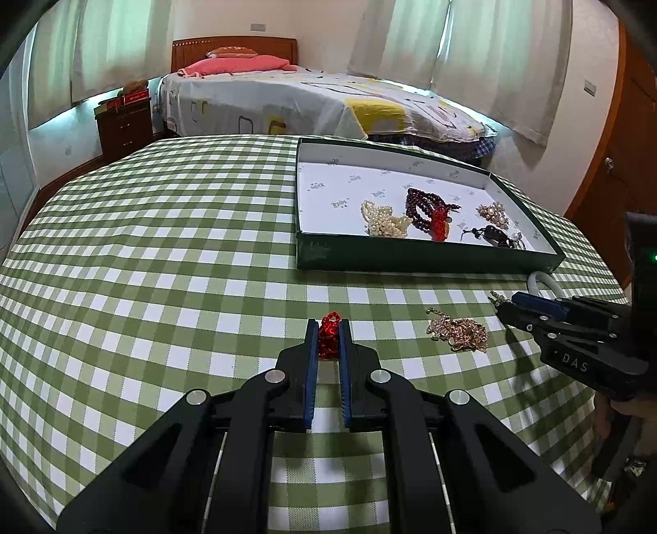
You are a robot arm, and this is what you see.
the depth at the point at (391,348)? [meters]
0.151 meters
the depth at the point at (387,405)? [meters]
0.062 meters
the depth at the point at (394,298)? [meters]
0.180 meters
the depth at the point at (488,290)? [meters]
0.200 meters
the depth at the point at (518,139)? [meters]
1.153 meters
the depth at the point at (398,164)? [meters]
0.339 meters
